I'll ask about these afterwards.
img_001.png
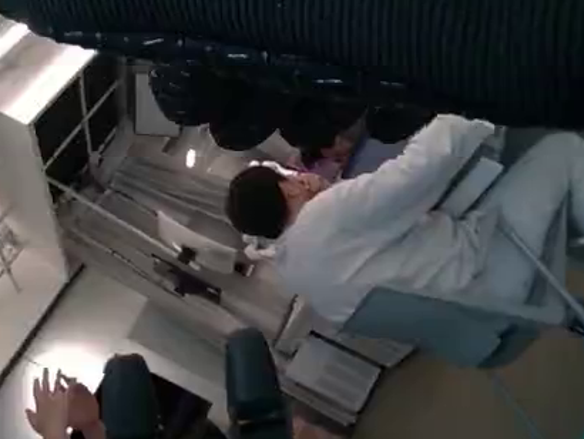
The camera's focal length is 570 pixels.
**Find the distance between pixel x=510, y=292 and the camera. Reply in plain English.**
That's 1.35 m.

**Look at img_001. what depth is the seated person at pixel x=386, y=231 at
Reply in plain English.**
1.35 m from the camera.

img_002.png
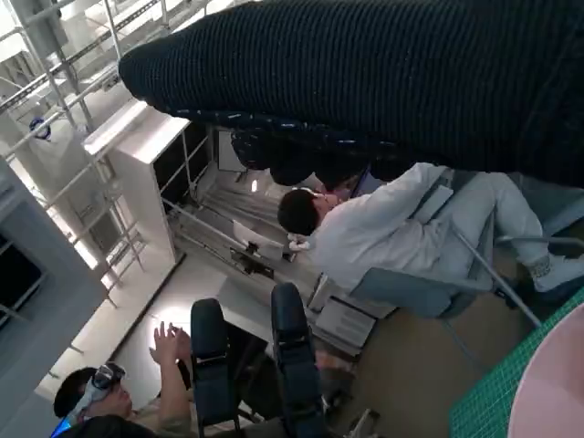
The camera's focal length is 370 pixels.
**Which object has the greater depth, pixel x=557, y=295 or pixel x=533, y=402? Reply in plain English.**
It would be pixel x=557, y=295.

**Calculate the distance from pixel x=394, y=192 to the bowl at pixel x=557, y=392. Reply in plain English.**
About 1.04 m apart.

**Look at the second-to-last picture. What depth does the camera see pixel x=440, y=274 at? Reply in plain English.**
1.35 m or so.

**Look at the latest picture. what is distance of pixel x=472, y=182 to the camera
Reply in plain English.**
I'd estimate 1.44 m.

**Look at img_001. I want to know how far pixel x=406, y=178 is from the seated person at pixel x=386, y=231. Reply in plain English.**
About 0.13 m apart.

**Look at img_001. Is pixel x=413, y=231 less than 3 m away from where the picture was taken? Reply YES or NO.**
YES.

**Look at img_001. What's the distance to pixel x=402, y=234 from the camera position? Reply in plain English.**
Estimated at 1.36 m.

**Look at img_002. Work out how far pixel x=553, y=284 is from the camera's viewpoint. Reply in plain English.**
Approximately 1.33 m.

